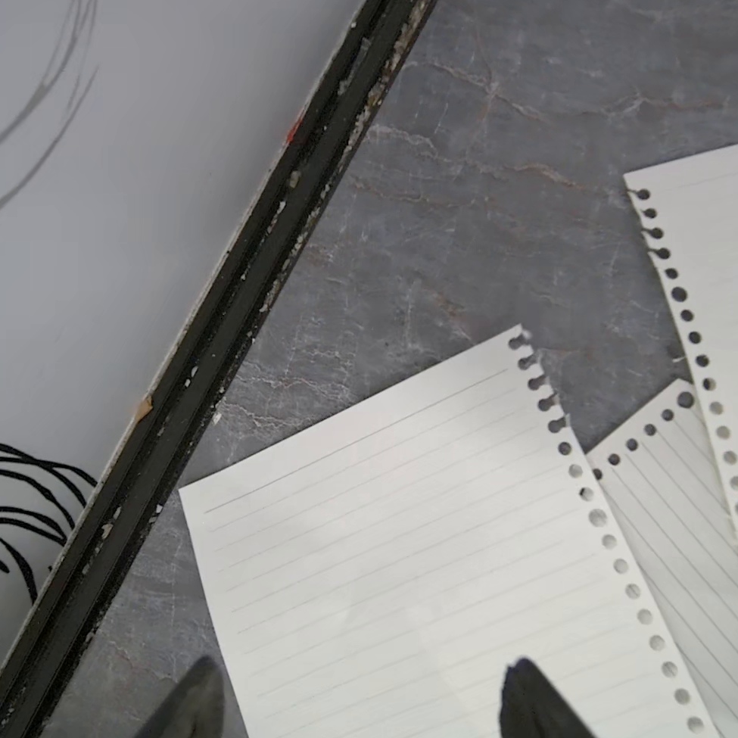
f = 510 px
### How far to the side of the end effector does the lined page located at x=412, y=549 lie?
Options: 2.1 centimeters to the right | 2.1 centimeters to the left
2.1 centimeters to the right

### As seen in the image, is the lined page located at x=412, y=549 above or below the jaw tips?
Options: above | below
above

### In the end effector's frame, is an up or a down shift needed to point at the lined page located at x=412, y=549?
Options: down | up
down

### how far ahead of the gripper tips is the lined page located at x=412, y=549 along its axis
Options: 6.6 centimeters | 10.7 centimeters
10.7 centimeters

